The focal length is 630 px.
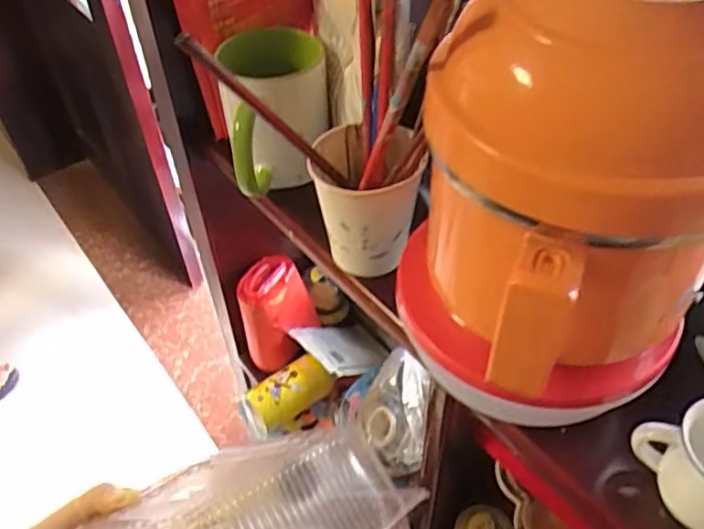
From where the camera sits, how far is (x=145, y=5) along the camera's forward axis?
1.527ft

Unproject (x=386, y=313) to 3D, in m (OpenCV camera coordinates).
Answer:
(0.023, 0.033, 0.422)

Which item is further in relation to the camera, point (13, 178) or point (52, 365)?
point (13, 178)

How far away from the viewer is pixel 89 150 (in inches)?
80.44

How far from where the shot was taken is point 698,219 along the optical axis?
21.9 cm

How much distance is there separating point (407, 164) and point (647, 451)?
0.207 meters

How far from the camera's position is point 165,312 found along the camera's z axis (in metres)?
1.784

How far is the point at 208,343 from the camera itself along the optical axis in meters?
1.708

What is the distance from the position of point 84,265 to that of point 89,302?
0.465 ft

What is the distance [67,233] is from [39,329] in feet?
1.093

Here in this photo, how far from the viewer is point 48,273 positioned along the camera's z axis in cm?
191.5

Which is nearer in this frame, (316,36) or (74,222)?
(316,36)

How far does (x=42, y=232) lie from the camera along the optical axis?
2000 millimetres

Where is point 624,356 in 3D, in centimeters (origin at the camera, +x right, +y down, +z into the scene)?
(12.7, 4.3, 29.4)

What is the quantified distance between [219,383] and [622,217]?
1483 millimetres

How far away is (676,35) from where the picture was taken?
0.201 meters

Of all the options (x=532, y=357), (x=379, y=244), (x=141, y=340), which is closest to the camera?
(x=532, y=357)

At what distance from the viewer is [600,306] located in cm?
25.9

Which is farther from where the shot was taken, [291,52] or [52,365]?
[52,365]

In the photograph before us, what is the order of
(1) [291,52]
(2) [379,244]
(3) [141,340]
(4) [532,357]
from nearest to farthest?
1. (4) [532,357]
2. (2) [379,244]
3. (1) [291,52]
4. (3) [141,340]

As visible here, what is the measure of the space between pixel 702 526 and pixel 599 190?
0.208 m

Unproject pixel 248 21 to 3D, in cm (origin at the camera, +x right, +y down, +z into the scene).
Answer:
(-8.1, -18.9, 49.2)

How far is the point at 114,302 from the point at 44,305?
0.758 ft
